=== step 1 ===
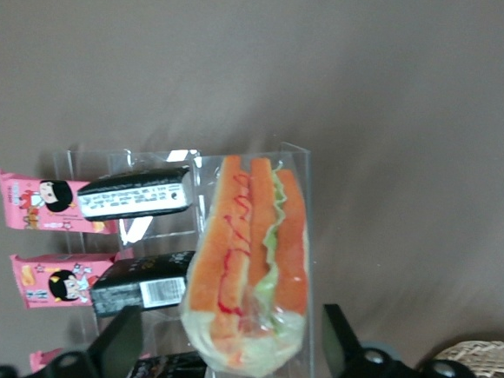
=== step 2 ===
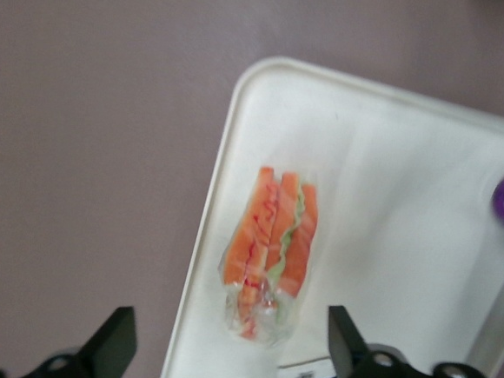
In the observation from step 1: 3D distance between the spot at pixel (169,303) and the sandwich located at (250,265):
12.9 centimeters
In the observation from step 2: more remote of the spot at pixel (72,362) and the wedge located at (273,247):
the wedge located at (273,247)
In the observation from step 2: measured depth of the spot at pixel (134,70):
26.2 centimeters
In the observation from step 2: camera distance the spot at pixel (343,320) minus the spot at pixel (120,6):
-13.3 centimeters
